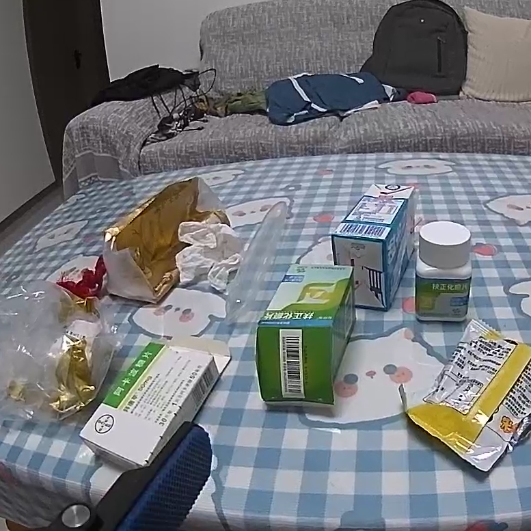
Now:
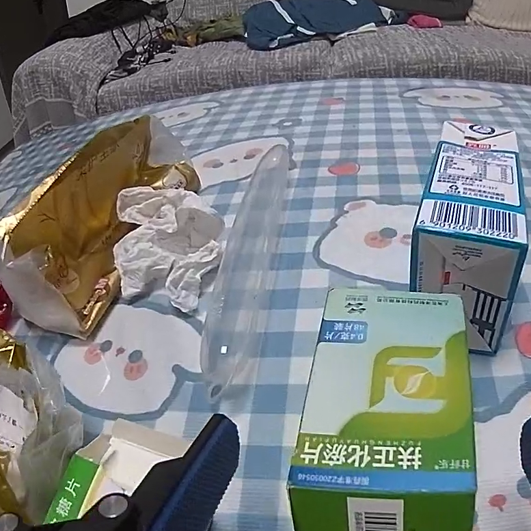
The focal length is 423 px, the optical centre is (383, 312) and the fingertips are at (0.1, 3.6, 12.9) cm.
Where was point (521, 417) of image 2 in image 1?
[394, 339]
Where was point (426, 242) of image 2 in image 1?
[337, 242]
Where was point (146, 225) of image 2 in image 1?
[196, 244]
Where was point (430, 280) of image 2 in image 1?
[342, 263]
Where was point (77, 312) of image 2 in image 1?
[152, 288]
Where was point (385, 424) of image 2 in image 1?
[301, 306]
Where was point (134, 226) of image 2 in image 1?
[188, 245]
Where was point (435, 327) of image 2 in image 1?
[335, 277]
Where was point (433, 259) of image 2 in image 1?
[343, 251]
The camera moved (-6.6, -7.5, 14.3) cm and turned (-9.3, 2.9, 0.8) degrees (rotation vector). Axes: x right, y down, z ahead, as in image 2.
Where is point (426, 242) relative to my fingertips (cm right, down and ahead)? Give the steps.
Match in image 1: (337, 242)
Lens distortion: small
Without the rotation = (337, 242) rotated by (9.3, -2.9, -0.8) degrees = (311, 169)
Parallax in x = 311 - 426 = -115 px
Pixels from centre = 311 - 383 = -72 px
Depth = (focal length * move right - pixels from centre * move ahead) / parallax = (423 * (-6.6) - (-72) * 14.3) / (-115) = (-2791.8 - (-1029.6)) / (-115) = -1762.2 / (-115) = 15.3 cm
Right of the camera = (x - centre x) * depth / focal length = (426 - 383) * 15.3 / 423 = 1.6 cm
Down from the camera = (y - centre y) * depth / focal length = (242 - 312) * 15.3 / 423 = -2.5 cm
Offset = (right, down, depth) - fingertips = (1.6, -2.5, 15.3) - (0.1, 3.6, 12.9) = (1.5, -6.1, 2.4) cm
Is that point where the fingertips would close? no
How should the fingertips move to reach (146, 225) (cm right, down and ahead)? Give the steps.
Match in image 1: (196, 244)
Lens distortion: noticeable, but triangulation still works here
Without the rotation = (196, 244) rotated by (9.3, -2.9, -0.8) degrees = (160, 171)
Parallax in y = 171 - 225 = -54 px
Pixels from centre = 171 - 312 = -141 px
Depth = (focal length * move down - pixels from centre * move ahead) / parallax = (423 * (-7.5) - (-141) * 14.3) / (-54) = (-3172.5 - (-2016.3)) / (-54) = -1156.2 / (-54) = 21.4 cm
Right of the camera ~ -13.8 cm
Down from the camera ~ -5.0 cm
Offset = (right, down, depth) - fingertips = (-13.8, -5.0, 21.4) - (0.1, 3.6, 12.9) = (-13.9, -8.6, 8.5) cm
Is that point where the fingertips would close? no
